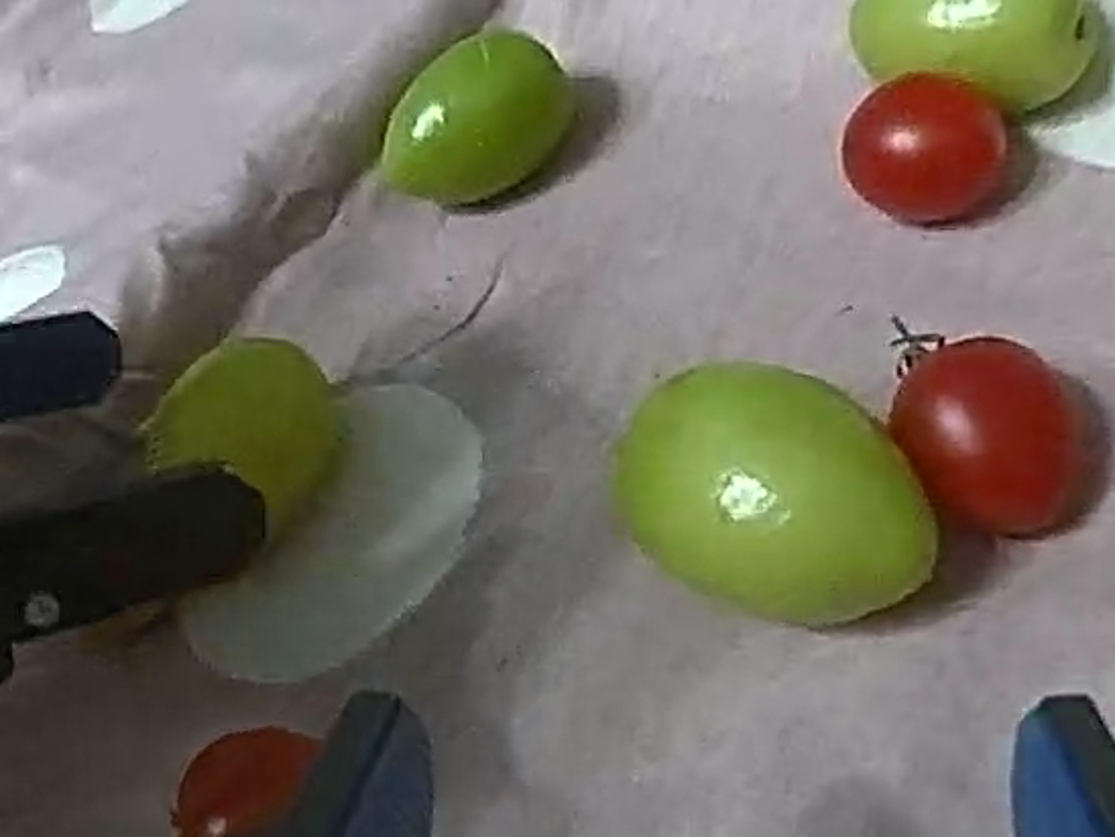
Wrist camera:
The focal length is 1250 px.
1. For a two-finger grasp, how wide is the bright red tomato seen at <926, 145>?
It's about 3.1 cm across.
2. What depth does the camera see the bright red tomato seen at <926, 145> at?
Depth: 22.5 cm.
